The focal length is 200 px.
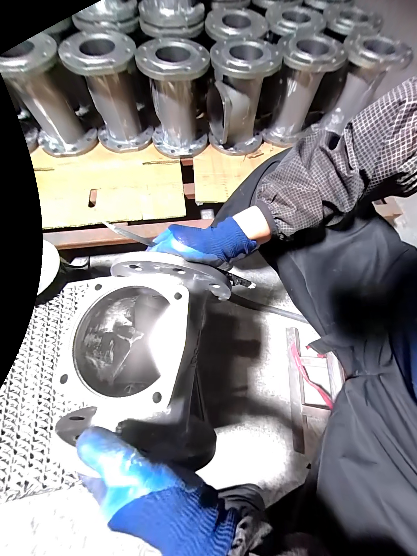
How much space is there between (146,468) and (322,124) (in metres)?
1.17

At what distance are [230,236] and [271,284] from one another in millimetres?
519

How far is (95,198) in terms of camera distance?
68.3 centimetres

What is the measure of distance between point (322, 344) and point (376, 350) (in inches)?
3.87

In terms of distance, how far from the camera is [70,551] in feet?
1.47

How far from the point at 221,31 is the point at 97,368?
43.36 inches

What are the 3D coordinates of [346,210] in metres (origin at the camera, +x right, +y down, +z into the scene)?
(0.172, -0.083, 0.245)

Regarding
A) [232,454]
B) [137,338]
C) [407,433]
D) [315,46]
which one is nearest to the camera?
[407,433]

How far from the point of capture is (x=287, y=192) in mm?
240

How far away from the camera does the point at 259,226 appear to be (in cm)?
26.3

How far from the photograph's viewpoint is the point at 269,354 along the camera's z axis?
2.046ft

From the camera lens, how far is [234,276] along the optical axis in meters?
0.35

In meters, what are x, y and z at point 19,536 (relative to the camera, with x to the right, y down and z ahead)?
(-0.436, 0.598, 0.455)

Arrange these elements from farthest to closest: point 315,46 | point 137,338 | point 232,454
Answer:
point 315,46, point 232,454, point 137,338

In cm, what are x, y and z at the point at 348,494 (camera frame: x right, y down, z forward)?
(16.2, 25.0, 22.7)

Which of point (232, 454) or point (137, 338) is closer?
point (137, 338)

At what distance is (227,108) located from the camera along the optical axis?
0.65m

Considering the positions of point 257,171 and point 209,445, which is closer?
point 209,445

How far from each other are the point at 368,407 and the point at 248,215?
0.33 meters

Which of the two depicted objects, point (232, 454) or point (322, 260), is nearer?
point (322, 260)

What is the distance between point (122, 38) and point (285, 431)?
48.07 inches

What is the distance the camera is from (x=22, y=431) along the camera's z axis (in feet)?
1.23

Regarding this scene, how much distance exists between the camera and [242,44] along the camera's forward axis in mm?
656
